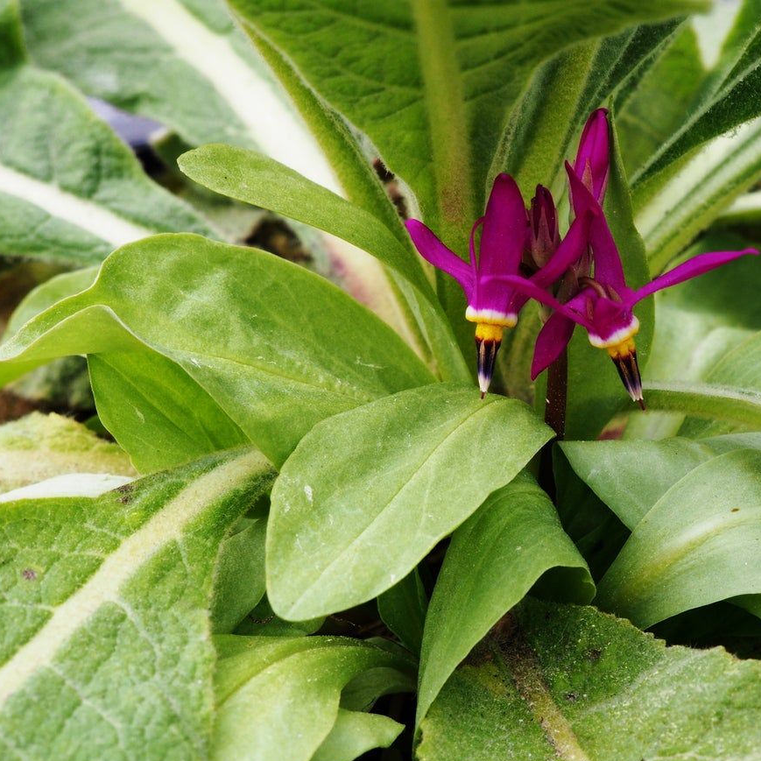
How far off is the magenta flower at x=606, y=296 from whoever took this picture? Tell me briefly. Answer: Somewhere near 19.6 cm.
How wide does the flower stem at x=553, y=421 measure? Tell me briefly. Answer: Close to 0.3 cm.
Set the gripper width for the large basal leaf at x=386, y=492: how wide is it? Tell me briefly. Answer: The large basal leaf at x=386, y=492: about 2.1 cm.
